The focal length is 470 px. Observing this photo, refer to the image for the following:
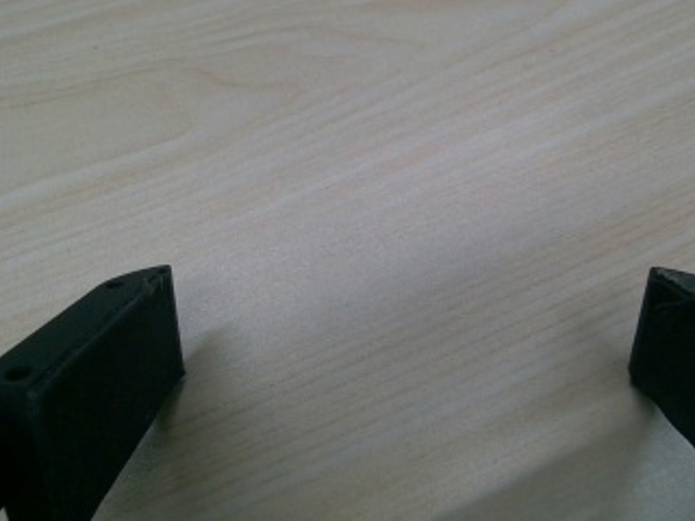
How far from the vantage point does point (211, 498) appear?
0.296ft

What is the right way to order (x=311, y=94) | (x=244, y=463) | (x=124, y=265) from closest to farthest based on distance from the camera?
1. (x=244, y=463)
2. (x=124, y=265)
3. (x=311, y=94)

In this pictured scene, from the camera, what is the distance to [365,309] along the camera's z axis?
105mm

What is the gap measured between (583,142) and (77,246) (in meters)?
0.131

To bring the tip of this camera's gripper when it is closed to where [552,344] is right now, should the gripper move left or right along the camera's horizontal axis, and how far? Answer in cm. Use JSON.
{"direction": "right", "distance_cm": 3.1}

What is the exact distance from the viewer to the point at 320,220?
11.5cm

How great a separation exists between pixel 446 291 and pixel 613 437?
4.4 centimetres

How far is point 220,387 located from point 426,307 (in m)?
0.047

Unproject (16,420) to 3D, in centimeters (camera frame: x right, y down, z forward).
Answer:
(-3.8, 1.9, 5.5)

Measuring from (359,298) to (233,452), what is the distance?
4.1 cm

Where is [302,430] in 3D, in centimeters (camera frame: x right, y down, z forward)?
(-0.9, 3.4, 9.4)

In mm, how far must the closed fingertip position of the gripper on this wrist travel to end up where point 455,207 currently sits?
24

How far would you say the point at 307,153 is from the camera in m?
0.124

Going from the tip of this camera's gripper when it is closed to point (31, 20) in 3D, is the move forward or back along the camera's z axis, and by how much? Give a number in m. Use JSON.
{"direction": "forward", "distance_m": 0.039}

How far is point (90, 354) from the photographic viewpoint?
0.063m

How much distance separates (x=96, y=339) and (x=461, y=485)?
2.70 inches

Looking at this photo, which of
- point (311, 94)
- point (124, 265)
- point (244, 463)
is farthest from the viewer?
point (311, 94)

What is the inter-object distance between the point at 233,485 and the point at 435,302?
55 millimetres

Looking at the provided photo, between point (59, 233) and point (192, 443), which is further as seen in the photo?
point (59, 233)

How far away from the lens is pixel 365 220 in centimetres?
11.5

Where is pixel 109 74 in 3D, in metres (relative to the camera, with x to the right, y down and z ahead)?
(-0.070, -0.055, 0.140)

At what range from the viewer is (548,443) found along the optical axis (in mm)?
91

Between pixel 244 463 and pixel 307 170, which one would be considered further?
pixel 307 170

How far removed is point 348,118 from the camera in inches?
5.07

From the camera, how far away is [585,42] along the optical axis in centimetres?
13.8

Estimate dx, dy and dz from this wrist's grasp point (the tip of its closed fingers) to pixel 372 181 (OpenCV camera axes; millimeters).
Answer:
(-7, -28, 6)
